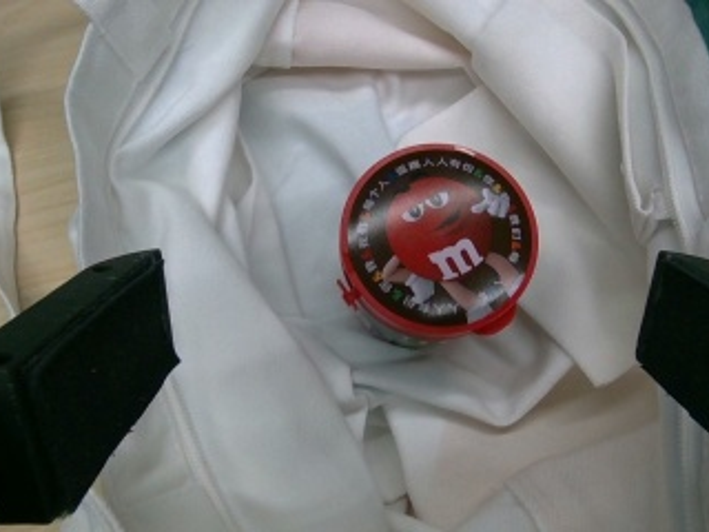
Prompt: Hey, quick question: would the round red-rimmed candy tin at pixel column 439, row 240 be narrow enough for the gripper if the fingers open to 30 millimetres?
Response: no

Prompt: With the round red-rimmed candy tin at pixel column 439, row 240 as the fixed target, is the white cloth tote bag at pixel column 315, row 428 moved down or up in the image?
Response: up

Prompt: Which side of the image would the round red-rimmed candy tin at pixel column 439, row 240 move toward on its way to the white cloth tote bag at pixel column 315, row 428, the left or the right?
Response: left

